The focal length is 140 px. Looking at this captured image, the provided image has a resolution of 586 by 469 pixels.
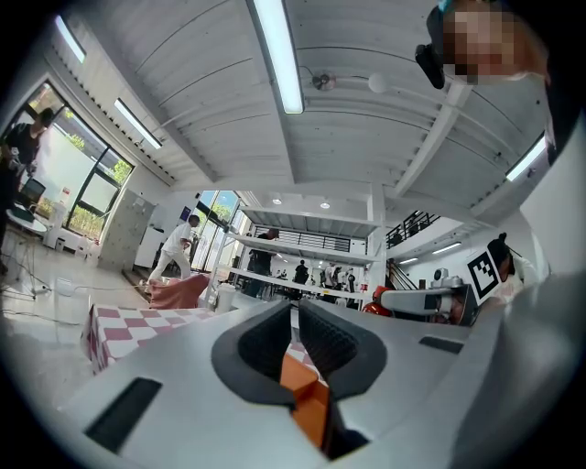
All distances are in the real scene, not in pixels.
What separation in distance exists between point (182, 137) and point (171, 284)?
8.159 ft

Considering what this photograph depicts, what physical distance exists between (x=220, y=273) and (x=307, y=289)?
558.7cm

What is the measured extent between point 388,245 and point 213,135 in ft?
25.806

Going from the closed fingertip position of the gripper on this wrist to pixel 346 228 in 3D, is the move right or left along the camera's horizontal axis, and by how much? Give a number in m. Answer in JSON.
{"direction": "right", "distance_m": 0.729}

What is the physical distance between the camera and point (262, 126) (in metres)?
1.653

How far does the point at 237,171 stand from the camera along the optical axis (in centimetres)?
269.6

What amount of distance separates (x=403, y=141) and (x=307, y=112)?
1.320 metres

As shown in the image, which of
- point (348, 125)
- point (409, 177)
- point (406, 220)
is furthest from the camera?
point (406, 220)

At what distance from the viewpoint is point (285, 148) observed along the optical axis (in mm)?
1762

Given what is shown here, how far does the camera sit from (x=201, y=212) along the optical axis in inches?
195.57

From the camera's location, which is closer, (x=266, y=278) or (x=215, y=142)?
(x=266, y=278)

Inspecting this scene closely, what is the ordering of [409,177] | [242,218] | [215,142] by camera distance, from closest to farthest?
[409,177] → [215,142] → [242,218]

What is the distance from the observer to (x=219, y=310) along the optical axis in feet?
1.960

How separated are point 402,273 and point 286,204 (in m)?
6.695

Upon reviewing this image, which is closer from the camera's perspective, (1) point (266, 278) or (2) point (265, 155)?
(1) point (266, 278)

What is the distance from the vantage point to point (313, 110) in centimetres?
132.4

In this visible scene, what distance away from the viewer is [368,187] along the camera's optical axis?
2256mm

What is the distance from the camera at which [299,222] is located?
195.9 cm

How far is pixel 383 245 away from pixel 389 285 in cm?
448.6

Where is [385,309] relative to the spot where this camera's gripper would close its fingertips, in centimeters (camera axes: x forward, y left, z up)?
(4.5, -11.9, -5.0)

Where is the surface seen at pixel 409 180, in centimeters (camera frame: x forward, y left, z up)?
(168.6, -179.8, 82.2)

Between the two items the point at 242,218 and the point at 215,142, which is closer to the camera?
the point at 215,142

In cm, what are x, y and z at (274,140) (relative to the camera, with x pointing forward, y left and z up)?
(186.1, 29.0, 142.4)

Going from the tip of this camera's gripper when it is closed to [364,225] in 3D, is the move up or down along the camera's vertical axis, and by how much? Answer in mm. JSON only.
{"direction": "up", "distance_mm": 158}

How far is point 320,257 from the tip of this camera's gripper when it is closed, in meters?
1.898

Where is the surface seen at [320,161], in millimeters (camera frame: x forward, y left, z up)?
(2094, -438, 1188)

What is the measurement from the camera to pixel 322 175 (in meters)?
2.386
